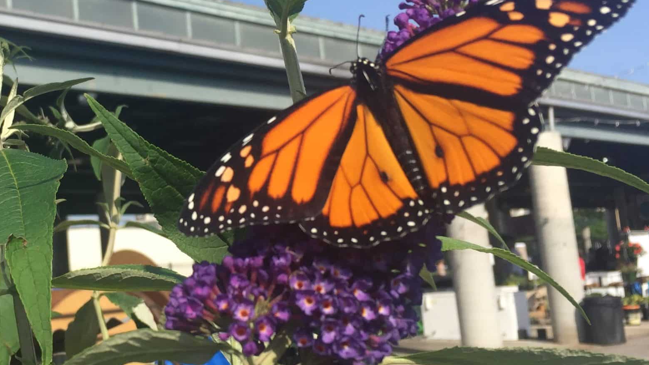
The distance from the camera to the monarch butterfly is 25.3 centimetres.
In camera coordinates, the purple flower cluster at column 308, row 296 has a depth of 18.8 centimetres.
